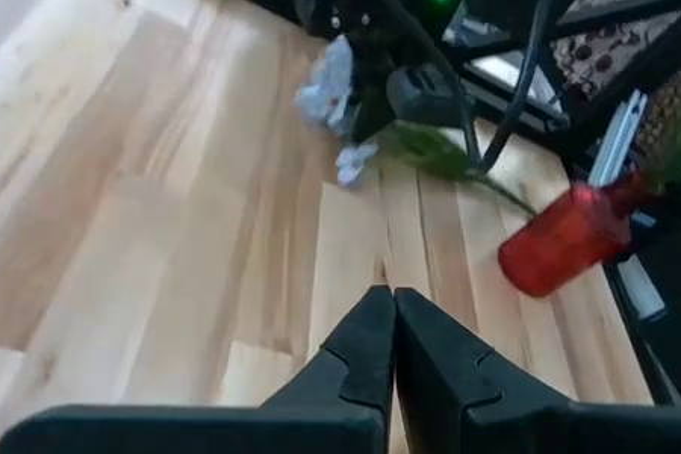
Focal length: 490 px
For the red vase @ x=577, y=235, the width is 5.8 centimetres.
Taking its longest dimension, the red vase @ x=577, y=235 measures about 12.3 centimetres.
